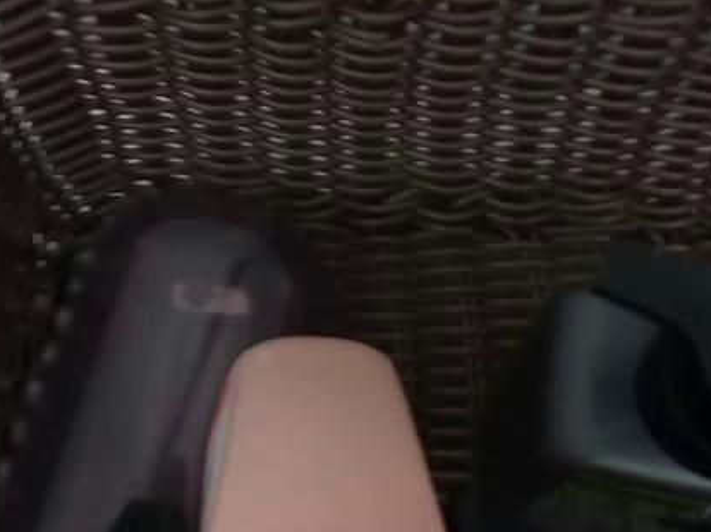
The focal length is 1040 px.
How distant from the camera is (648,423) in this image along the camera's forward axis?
187mm

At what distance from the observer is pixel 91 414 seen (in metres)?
0.265

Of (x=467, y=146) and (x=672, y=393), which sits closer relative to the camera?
(x=672, y=393)

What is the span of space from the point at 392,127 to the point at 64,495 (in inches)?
5.29

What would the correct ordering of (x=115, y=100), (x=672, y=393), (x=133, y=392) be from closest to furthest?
(x=672, y=393), (x=133, y=392), (x=115, y=100)

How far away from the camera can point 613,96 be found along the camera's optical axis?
11.43 inches

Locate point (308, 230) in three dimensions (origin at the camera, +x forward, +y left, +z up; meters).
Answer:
(0.313, 0.014, 0.011)

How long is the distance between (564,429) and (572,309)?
0.024m

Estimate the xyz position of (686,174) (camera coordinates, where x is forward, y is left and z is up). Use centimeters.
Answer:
(31.6, -9.6, 2.7)

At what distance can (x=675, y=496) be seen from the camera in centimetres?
18.9

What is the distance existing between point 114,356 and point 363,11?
109 mm

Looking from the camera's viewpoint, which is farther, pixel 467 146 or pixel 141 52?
pixel 467 146

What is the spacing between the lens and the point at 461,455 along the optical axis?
297 millimetres

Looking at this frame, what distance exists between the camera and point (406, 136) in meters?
0.301

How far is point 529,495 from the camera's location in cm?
21.4

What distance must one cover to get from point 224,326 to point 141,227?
40 millimetres

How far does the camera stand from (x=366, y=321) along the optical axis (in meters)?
0.308

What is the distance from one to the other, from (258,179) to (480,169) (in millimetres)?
66

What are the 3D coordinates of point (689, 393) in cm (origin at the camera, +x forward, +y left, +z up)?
(17.2, -5.3, -2.0)

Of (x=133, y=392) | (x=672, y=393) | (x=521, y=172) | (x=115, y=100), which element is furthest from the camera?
(x=521, y=172)

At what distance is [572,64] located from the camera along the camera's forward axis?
0.910 feet
